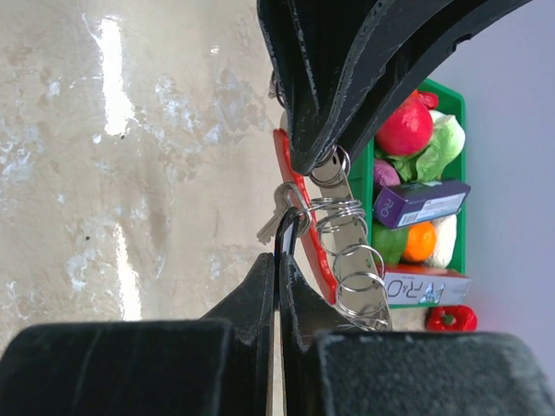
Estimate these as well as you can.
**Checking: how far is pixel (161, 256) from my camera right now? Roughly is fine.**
Approx. 403 millimeters

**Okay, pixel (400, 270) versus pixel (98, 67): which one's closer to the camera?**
Pixel (98, 67)

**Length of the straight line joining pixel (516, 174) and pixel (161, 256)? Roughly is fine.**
Approx. 567 millimeters

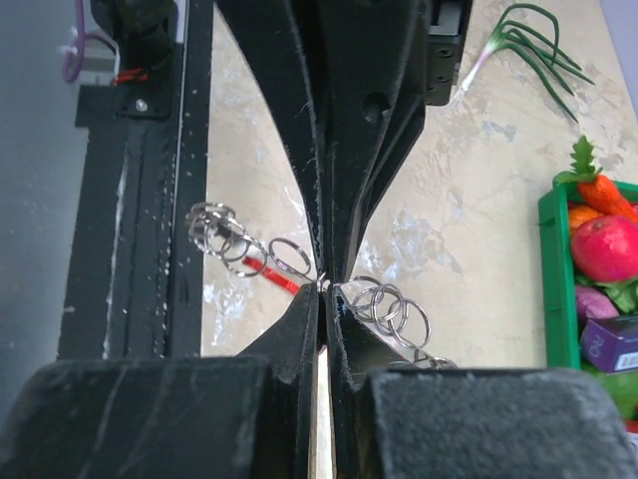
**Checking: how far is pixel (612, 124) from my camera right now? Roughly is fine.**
Approx. 645 millimeters

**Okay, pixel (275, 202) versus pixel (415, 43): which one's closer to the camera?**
Pixel (415, 43)

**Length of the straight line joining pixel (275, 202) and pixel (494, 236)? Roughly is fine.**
Approx. 311 millimeters

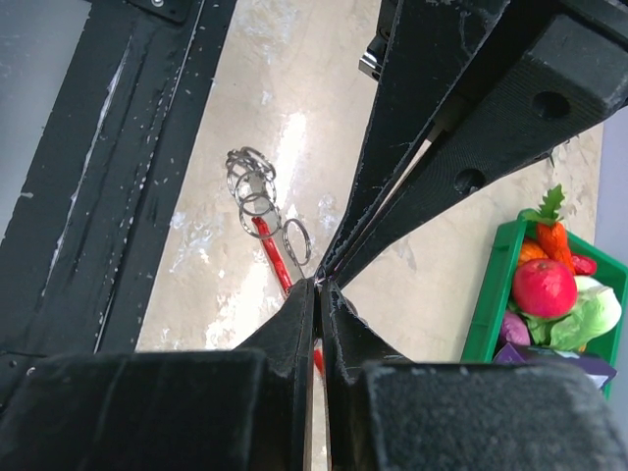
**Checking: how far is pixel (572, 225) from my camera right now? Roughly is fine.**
Approx. 682 millimeters

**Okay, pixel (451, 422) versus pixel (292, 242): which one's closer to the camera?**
Pixel (451, 422)

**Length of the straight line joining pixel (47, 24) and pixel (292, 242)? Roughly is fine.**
Approx. 371 millimeters

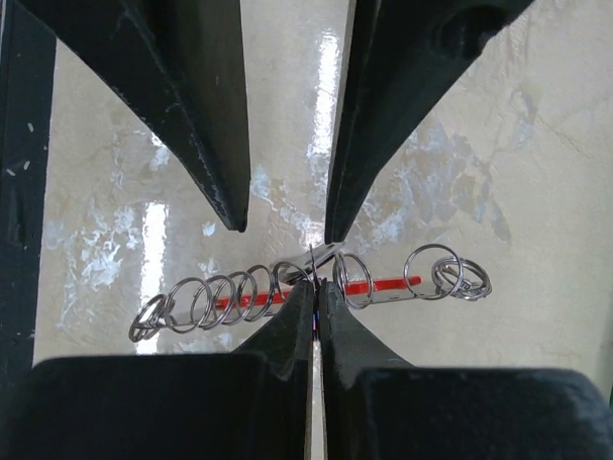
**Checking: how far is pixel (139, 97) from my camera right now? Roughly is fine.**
Approx. 70 millimeters

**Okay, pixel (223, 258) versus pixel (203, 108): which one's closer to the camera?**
Pixel (203, 108)

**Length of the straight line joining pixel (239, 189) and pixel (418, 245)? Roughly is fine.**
Approx. 214 millimeters

